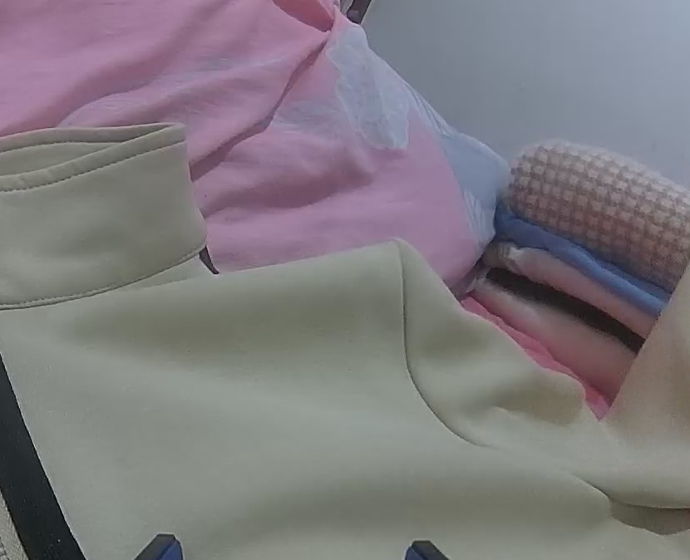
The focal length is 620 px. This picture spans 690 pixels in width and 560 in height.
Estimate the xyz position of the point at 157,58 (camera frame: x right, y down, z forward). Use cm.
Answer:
(-10.6, -13.5, 34.0)

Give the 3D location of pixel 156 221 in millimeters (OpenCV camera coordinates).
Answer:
(-86, -29, 278)

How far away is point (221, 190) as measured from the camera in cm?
34.4

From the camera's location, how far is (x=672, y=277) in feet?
1.504

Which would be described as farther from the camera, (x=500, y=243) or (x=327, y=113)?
(x=500, y=243)

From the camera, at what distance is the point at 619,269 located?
49.5 centimetres

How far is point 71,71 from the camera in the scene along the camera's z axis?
1.016 ft

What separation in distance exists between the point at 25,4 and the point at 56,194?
0.507 ft

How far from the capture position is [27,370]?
18.4 centimetres

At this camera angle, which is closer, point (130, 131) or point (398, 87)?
point (130, 131)

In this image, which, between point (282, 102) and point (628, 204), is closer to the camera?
point (282, 102)

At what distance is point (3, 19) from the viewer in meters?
0.305

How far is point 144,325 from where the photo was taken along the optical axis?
22.4 cm

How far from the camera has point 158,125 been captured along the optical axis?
296 mm

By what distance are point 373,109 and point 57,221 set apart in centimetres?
26.8

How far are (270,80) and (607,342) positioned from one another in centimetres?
34.0

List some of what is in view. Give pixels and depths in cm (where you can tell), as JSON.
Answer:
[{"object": "wall", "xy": [661, 73], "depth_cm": 132.2}, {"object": "cream quarter-zip sweatshirt", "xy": [253, 405]}]

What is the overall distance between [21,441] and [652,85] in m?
1.548
